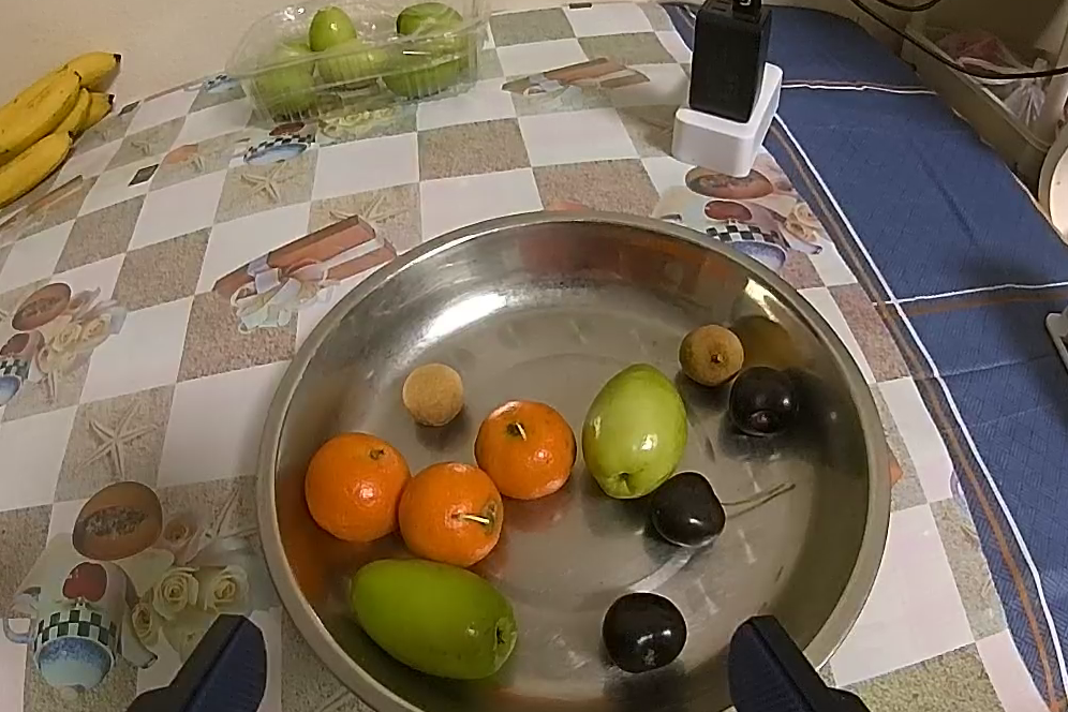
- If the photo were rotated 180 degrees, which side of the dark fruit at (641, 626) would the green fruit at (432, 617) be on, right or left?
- right
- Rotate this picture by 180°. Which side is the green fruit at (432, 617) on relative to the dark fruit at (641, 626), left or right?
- right
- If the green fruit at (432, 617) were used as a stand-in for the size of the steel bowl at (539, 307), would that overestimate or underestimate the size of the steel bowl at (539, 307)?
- underestimate
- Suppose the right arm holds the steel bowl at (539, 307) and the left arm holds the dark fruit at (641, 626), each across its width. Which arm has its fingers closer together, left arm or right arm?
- left arm
